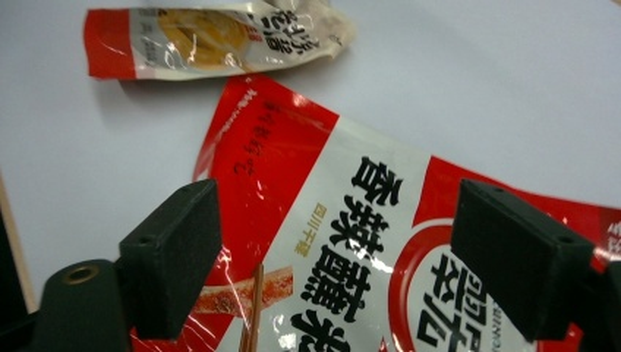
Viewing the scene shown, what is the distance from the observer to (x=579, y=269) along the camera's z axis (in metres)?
0.061

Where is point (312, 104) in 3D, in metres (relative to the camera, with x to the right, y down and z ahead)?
(0.002, -0.041, 0.186)

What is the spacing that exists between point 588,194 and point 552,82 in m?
0.095

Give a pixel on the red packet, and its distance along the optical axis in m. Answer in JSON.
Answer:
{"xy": [352, 242], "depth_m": 0.146}

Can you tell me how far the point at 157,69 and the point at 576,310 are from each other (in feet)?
0.610

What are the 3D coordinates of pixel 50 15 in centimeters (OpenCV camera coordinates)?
(-17.3, -10.7, 21.1)

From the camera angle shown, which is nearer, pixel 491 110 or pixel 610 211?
pixel 610 211

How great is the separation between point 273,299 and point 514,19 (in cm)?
30.5

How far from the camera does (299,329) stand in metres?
0.122

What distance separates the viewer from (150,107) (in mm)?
182

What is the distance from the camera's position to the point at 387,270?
5.63 inches

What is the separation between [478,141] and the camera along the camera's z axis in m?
0.197

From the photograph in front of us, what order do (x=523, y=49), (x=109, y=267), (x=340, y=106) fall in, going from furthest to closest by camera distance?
(x=523, y=49) → (x=340, y=106) → (x=109, y=267)

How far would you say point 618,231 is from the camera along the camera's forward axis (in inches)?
6.12

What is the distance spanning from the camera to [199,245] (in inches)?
3.16

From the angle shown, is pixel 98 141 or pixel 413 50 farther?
pixel 413 50

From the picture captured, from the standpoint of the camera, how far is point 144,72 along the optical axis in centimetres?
16.2

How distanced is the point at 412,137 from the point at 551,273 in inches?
5.45
